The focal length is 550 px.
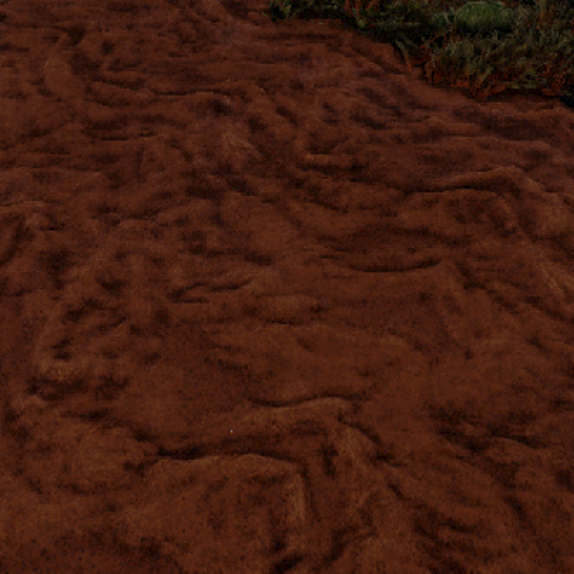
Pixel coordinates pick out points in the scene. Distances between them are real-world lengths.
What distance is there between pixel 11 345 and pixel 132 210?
2.35 feet

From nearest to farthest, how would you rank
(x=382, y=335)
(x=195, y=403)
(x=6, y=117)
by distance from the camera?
(x=195, y=403) → (x=382, y=335) → (x=6, y=117)

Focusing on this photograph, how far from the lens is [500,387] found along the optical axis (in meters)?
1.70

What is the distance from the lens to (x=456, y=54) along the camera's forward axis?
294 centimetres

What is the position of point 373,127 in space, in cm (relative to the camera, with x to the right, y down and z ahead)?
(41, -78, 266)

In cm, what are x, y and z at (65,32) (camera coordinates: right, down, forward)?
(-146, -167, 326)

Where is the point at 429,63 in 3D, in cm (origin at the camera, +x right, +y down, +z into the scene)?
(81, -130, 314)

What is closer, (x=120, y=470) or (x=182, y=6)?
(x=120, y=470)

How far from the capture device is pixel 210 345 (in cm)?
175

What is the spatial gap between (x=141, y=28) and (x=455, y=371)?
2937mm

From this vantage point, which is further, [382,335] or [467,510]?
[382,335]

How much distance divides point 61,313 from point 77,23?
2561 millimetres

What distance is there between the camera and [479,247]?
2.10 m

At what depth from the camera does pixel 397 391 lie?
1.67 meters

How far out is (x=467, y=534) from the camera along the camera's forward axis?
4.66 feet

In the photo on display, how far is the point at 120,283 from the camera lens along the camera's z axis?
1889mm

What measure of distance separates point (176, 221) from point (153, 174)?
34 cm

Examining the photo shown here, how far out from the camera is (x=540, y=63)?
300 cm

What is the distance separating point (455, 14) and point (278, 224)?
203 cm

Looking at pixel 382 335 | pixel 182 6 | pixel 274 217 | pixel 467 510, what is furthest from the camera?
pixel 182 6

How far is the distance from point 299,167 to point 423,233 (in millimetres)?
609

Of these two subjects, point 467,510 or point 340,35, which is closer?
point 467,510

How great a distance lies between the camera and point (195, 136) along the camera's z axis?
8.40ft
